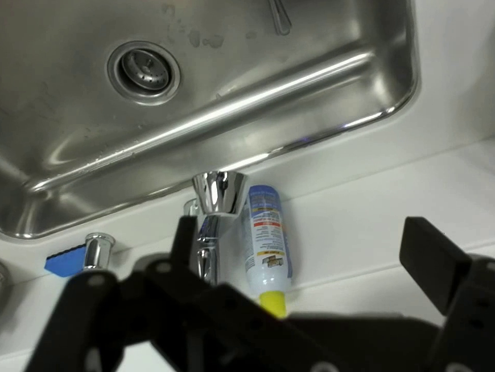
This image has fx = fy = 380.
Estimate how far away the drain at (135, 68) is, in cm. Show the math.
Actual span ~ 11.3 cm
Endpoints: (109, 57), (177, 87)
Span in the image = sqrt((177 - 109)**2 + (87 - 57)**2) = 74 px
Depth = focal length * actual span / span in the image = 380 * 11.3 / 74 = 58.0 cm
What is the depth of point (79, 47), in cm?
56.6
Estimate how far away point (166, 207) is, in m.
0.631
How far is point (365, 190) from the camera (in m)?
0.594
